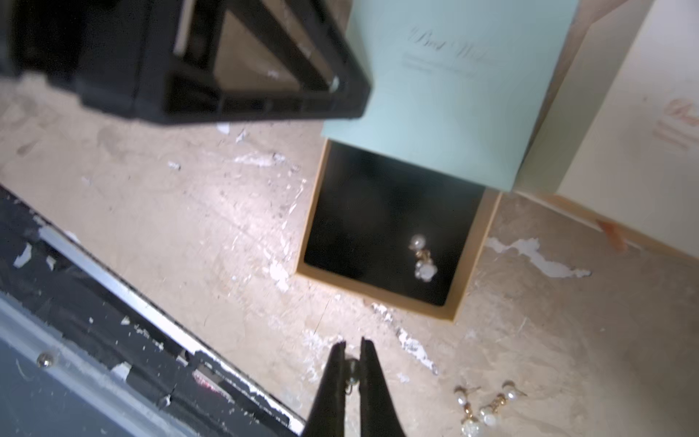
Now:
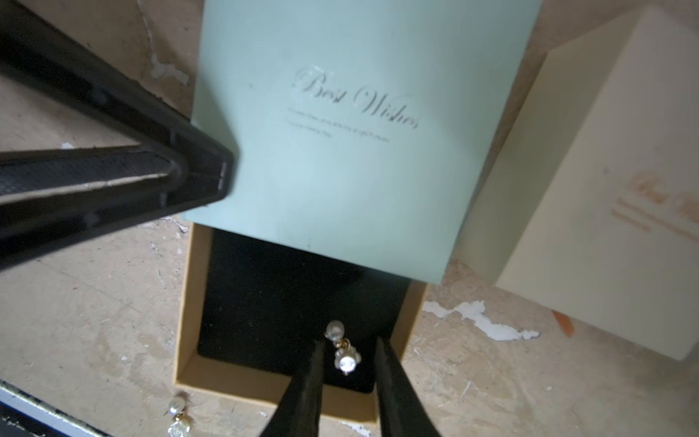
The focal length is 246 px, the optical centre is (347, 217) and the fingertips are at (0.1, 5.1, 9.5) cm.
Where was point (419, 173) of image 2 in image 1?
[496, 101]
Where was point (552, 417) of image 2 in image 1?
[607, 361]
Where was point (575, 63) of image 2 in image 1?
[613, 26]
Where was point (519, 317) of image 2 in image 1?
[571, 256]
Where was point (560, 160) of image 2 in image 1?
[606, 92]
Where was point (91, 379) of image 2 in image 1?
[206, 295]
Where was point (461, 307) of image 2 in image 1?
[517, 243]
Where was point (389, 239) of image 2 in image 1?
[470, 152]
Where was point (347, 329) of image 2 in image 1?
[427, 242]
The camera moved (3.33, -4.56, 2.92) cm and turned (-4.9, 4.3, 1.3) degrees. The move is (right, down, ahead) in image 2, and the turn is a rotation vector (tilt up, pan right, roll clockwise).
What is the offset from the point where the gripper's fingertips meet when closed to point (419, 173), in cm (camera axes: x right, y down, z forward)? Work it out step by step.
Same point in image 1: (496, 101)
Lens distortion: small, but non-square pixels can throw off triangulation
Estimated depth ≈ 8.0 cm
Right of the camera = (x − centre x) × depth ÷ focal length = (419 − 347) × 8.0 ÷ 246 = 2.3 cm
Down from the camera = (y − centre y) × depth ÷ focal length = (173 − 217) × 8.0 ÷ 246 = -1.4 cm
Offset = (right, down, depth) − fingertips = (2.3, -1.4, 8.0) − (0.1, 5.1, 9.5) = (2.2, -6.5, -1.5) cm
Would the fingertips close on that exact spot? no
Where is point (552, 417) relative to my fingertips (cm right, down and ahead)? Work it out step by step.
Same point in image 1: (607, 361)
Lens distortion: small
Corrected for the turn = (607, 361) rotated by (4.9, -4.3, -1.3) degrees = (564, 320)
Disparity in y = 320 − 417 = -97 px
Pixels from centre = 320 − 217 = 103 px
Depth = (focal length × move down − pixels from centre × move ahead) ÷ disparity = (246 × (-4.56) − 103 × 2.92) ÷ (-97) = (-1121.76 − 300.76) ÷ (-97) = -1422.52 ÷ (-97) = 14.7 cm
Right of the camera ≈ 12.3 cm
Down from the camera ≈ 11.2 cm
Offset = (right, down, depth) − fingertips = (12.3, 11.2, 14.7) − (0.1, 5.1, 9.5) = (12.2, 6.1, 5.2) cm
Would the fingertips close on that exact spot? no
